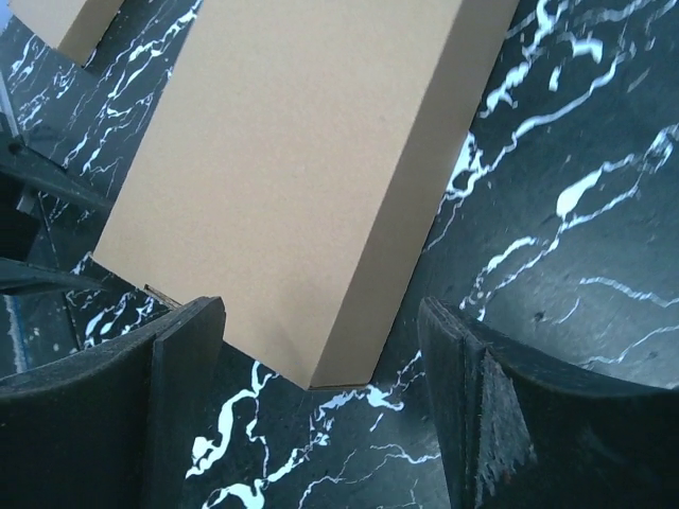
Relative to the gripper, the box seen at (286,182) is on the left.
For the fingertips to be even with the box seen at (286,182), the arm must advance 7.3 cm.
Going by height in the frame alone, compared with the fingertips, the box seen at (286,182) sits higher.
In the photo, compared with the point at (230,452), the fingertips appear higher.
